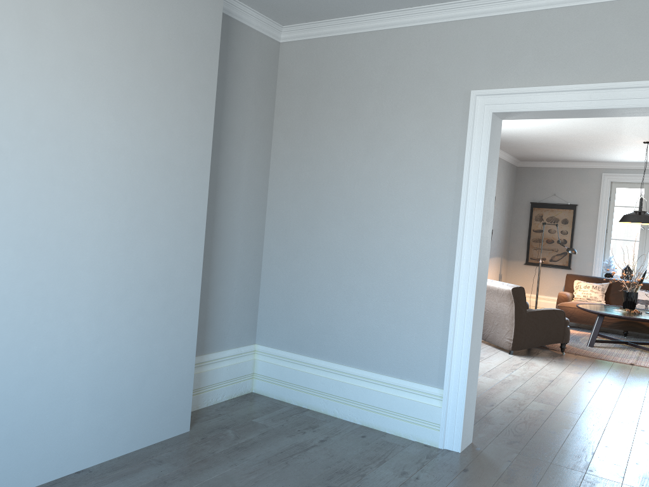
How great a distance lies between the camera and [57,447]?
2669 millimetres

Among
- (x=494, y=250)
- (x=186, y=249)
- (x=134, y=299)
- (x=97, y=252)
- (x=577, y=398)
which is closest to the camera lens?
(x=97, y=252)

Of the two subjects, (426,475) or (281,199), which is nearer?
(426,475)

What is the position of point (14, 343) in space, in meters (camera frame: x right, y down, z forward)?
(-1.35, 0.45, 2.45)

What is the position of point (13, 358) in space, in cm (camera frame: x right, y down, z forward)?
(-136, 52, 246)

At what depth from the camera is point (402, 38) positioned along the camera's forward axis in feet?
12.1

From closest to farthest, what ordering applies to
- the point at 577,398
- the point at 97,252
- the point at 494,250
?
the point at 97,252, the point at 577,398, the point at 494,250

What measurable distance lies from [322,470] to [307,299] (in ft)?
4.35

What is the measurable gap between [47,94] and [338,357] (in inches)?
96.1

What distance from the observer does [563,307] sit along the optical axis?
8.65m

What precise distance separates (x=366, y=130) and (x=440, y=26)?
804 millimetres

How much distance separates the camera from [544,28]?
3224 mm

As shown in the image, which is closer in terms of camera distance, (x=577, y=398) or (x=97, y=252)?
(x=97, y=252)

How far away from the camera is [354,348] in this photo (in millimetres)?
3849

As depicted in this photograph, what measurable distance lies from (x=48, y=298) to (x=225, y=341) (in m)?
1.63

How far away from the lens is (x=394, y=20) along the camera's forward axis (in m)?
3.70

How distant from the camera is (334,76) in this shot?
3.98 metres

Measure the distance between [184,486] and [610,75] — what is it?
3.06m

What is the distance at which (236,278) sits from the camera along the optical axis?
4.06m

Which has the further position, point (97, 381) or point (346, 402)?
point (346, 402)

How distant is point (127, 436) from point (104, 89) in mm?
1803

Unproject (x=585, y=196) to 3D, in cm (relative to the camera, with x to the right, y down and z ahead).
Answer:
(450, -75, 971)

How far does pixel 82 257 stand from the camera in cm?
269
